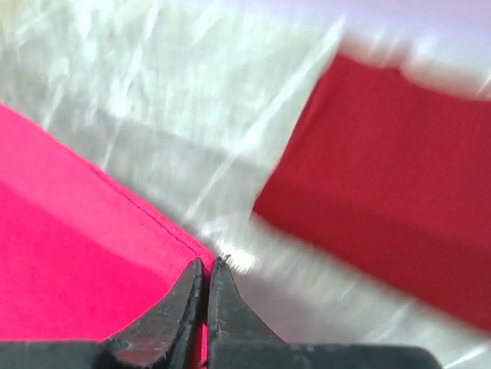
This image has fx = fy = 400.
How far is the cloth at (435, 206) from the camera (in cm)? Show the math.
Actual span ≈ 19.4 cm
Edge pixels: (395, 286), (489, 102)
Span in the image = √((489 - 395)² + (286 - 102)²) = 207 px
Depth = focal length · actual span / span in the image = 400 · 19.4 / 207 = 37.5 cm
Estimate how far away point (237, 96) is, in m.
0.46
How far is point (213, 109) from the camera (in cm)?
46.7
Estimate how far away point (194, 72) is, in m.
0.49
